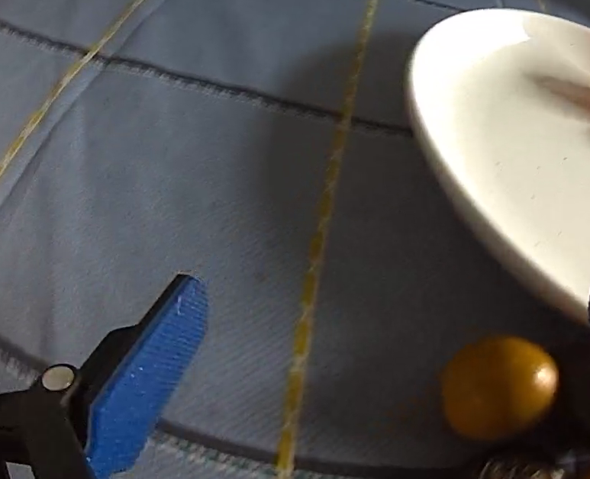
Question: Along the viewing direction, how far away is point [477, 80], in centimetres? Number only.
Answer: 23.7

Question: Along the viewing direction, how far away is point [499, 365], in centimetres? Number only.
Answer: 12.8

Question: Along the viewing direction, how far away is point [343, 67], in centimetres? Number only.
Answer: 25.7

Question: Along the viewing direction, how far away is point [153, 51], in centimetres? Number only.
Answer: 25.0

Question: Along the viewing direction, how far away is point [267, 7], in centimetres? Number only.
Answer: 28.9

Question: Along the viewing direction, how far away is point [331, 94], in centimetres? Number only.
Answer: 24.2

